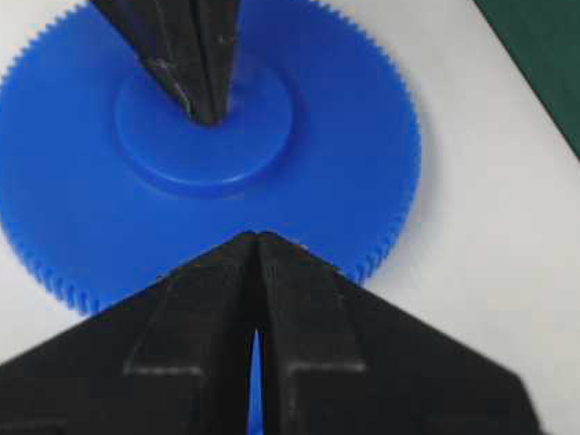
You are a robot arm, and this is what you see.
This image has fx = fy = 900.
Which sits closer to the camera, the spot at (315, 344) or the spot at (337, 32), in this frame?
the spot at (315, 344)
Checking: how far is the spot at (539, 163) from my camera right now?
33.9 centimeters
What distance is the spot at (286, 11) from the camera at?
34.3 centimeters
